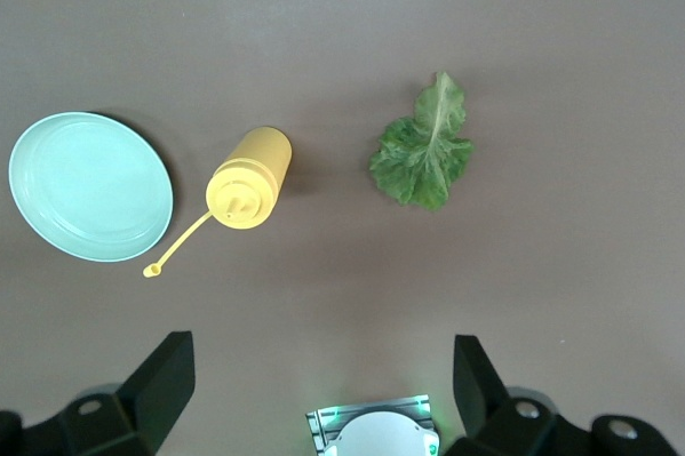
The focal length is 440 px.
Operator: The gripper is over the green lettuce leaf at (425, 152) and must go to the yellow squeeze bottle at (251, 177). Which way across the image should it move, right or left?
Robot: left
Operator: Suppose the picture is spun 180°: on which side of the green lettuce leaf at (425, 152) does the yellow squeeze bottle at (251, 177) land, left or right?
Robot: right
